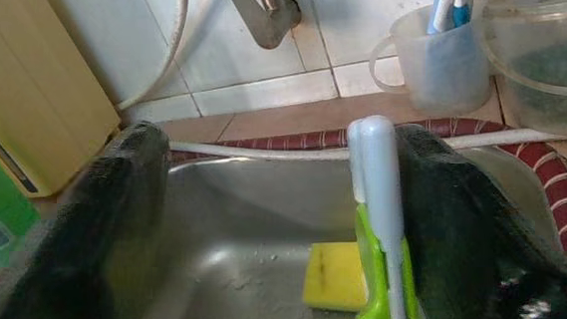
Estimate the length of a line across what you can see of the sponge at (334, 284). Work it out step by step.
True size ≈ 6.7 cm
Endpoints: (334, 242), (334, 309)
Apparent size = 309 − 242 = 67 px
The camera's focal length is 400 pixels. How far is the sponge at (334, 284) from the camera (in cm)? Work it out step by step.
Depth = focal length × true size / apparent size = 400 × 6.7 / 67 = 40.0 cm
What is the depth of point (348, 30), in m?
0.403
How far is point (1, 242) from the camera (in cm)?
37.1
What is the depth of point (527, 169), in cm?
27.7
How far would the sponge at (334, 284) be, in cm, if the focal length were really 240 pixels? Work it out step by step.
Depth = focal length × true size / apparent size = 240 × 6.7 / 67 = 24.0 cm
